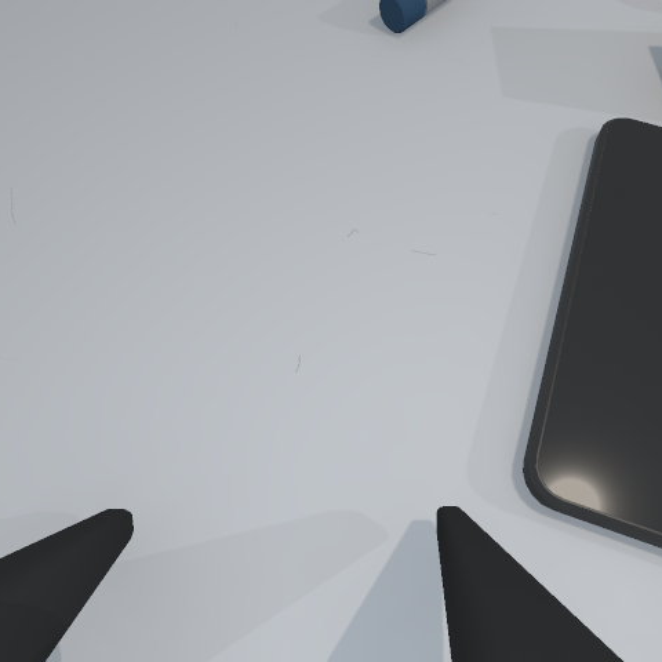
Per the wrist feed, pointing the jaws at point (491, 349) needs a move up.
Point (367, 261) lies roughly 8cm from the fingertips.
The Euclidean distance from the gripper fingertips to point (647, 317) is 11cm.
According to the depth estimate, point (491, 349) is 14cm from the camera.
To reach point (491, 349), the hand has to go right.
